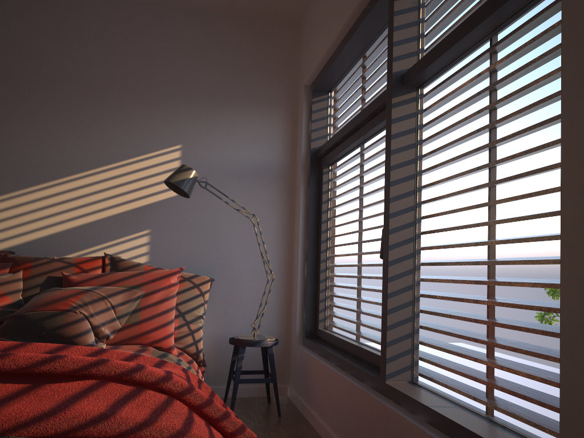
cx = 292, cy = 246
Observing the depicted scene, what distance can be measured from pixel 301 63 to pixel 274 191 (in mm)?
1011

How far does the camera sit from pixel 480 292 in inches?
68.9

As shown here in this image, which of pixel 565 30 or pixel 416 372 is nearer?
pixel 565 30

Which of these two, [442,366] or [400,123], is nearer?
[442,366]

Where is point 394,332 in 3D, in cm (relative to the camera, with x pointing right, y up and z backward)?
(45, -38, -222)

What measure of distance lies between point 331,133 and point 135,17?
5.53 feet

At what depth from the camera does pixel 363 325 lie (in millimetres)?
2846

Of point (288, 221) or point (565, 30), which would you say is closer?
point (565, 30)

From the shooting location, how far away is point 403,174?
2267 mm

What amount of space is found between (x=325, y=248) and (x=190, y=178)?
3.55 feet

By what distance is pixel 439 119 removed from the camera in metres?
2.09

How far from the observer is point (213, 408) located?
5.80ft

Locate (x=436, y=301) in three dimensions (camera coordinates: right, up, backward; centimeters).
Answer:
(58, -22, -205)

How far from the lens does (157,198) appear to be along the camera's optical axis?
3.71m

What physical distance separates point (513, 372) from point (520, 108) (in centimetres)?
82

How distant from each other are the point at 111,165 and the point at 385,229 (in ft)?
7.44

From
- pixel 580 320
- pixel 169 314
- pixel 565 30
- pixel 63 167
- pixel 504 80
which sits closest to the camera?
pixel 580 320

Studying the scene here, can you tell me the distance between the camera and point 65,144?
3591mm

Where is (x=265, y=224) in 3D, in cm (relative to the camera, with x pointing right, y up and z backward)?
(-20, 17, -387)

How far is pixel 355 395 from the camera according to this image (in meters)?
2.42

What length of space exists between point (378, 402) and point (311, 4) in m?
2.88

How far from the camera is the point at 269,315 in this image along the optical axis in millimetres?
3850

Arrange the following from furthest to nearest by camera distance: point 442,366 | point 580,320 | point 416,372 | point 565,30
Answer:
point 416,372 → point 442,366 → point 565,30 → point 580,320
